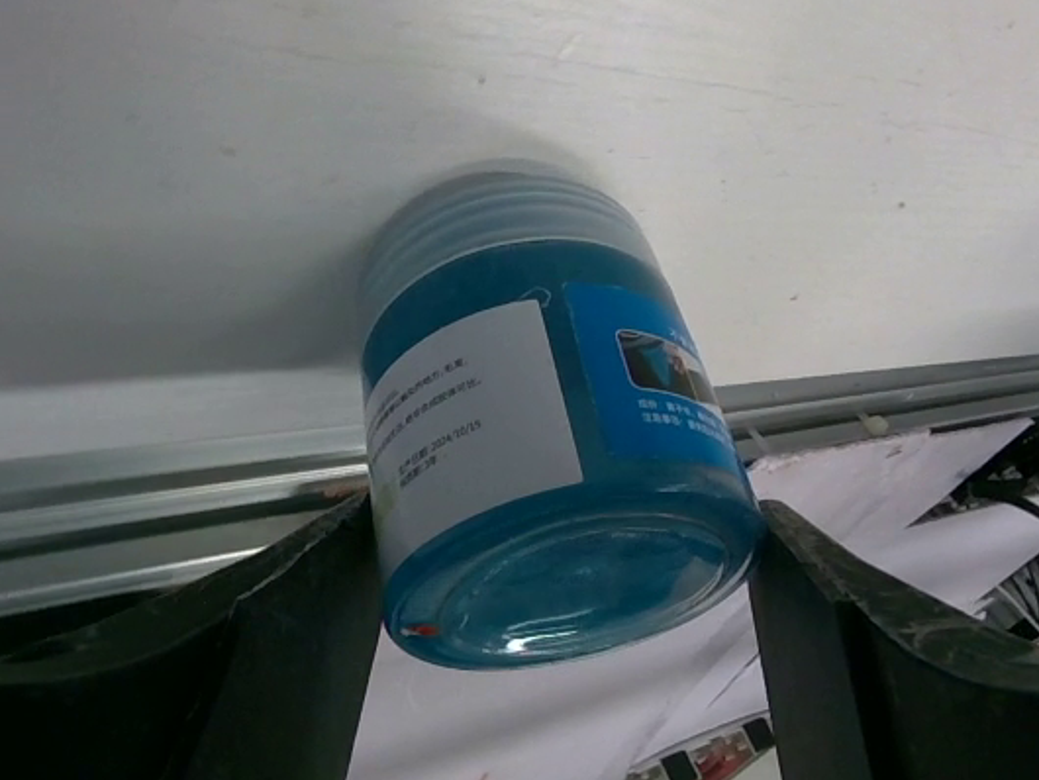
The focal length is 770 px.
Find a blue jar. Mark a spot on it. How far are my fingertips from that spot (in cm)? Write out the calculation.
Where the fingertips would meet: at (569, 513), depth: about 14.9 cm
Blue jar: at (565, 512), depth: about 10.6 cm
Forward = object depth - fingertip depth = 10.6 - 14.9 = -4.3 cm
Right of the fingertips: about 0.1 cm
Down from the fingertips: about -0.5 cm
Total distance = sqrt(forward^2 + right^2 + down^2) = sqrt((-4.3)^2 + 0.1^2 + (-0.5)^2) = 4.3 cm
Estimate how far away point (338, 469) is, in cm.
21.0
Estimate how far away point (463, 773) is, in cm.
48.4
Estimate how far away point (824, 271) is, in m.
0.222
